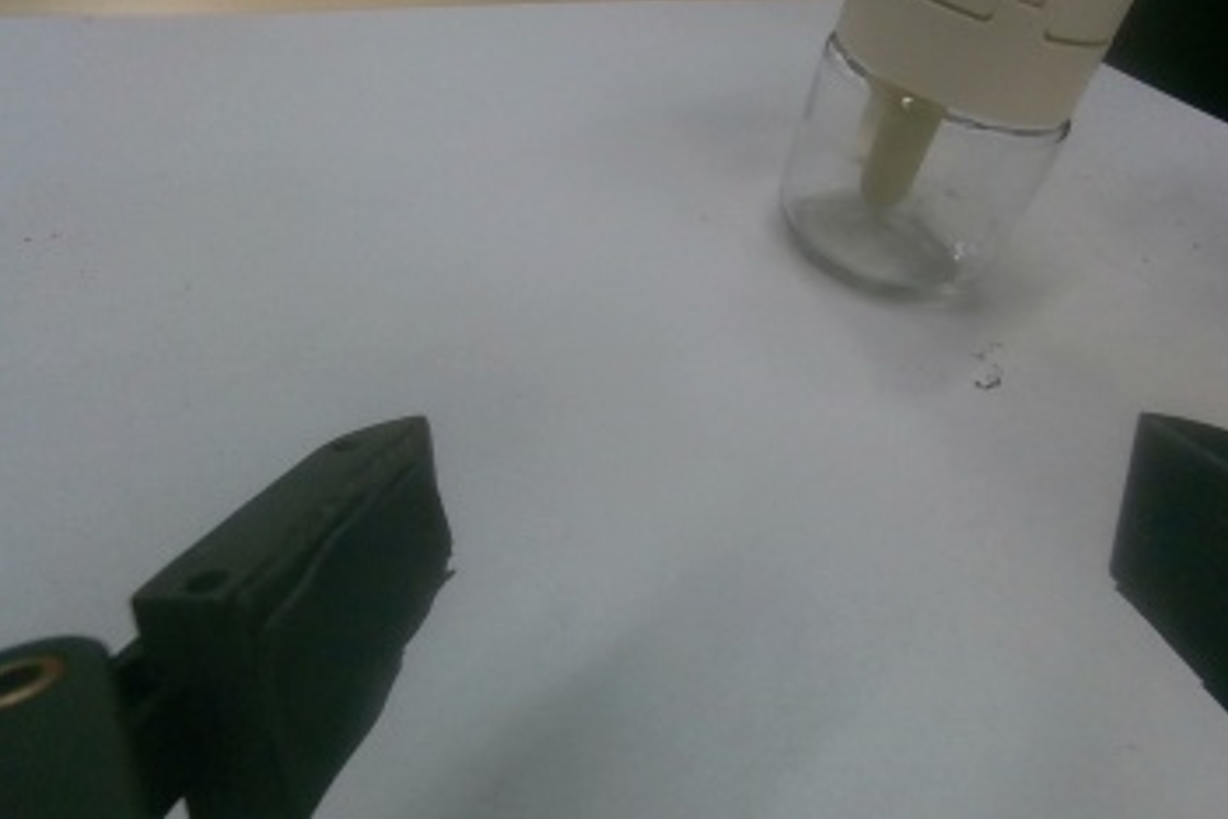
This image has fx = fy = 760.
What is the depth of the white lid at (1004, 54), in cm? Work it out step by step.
Physical span ~ 7.1 cm
Edge pixels: (851, 54), (1103, 54)
Apparent span = 1103 - 851 = 252 px
Distance from the camera = focal length * physical span / apparent span = 760 * 7.1 / 252 = 21.4 cm
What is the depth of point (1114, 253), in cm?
34.3
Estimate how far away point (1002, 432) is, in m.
0.234
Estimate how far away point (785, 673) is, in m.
0.160
